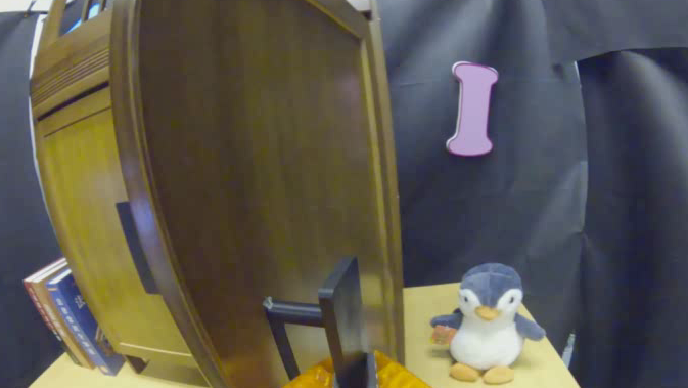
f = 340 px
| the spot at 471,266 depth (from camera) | 38 inches |
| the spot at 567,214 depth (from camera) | 33 inches |
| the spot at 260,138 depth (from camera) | 6 inches |
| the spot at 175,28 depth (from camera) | 4 inches |
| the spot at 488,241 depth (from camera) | 37 inches |
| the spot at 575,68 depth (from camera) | 28 inches |
